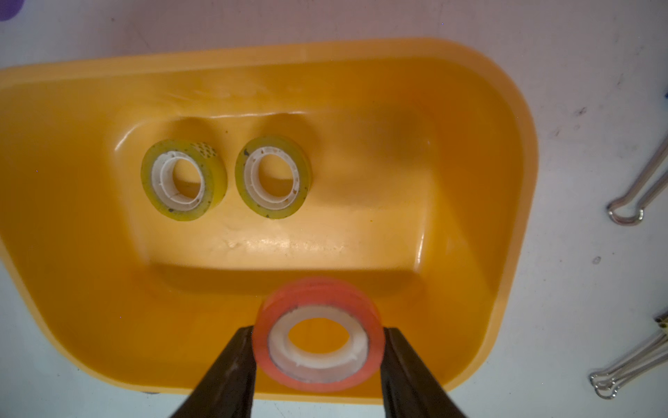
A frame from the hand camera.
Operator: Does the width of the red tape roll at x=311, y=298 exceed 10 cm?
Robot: No
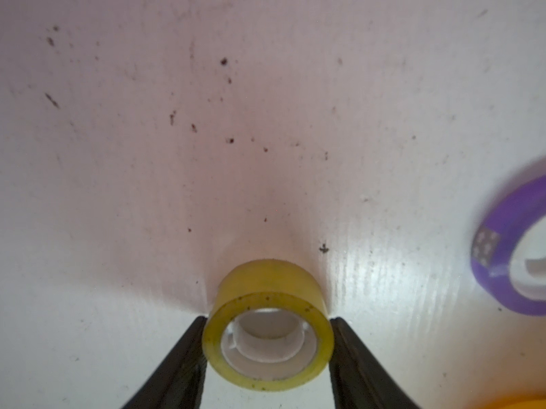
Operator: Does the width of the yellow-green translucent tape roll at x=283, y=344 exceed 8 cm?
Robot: No
